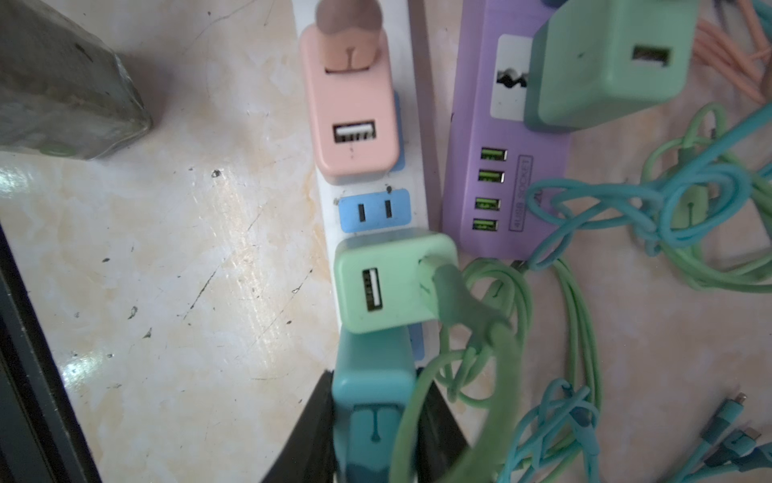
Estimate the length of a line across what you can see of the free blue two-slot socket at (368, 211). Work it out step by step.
Physical span ≈ 3.3 cm
Edge pixels: (340, 216), (410, 206)
Span in the image = sqrt((410 - 340)^2 + (216 - 206)^2) = 71 px
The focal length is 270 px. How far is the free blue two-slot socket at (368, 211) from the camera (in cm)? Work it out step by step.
Distance = focal length * physical span / span in the image = 270 * 3.3 / 71 = 12.5 cm
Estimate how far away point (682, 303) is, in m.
0.175
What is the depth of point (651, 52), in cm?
8.0
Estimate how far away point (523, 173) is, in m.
0.128
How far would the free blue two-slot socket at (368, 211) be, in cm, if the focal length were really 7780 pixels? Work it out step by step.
Distance = focal length * physical span / span in the image = 7780 * 3.3 / 71 = 361.6 cm
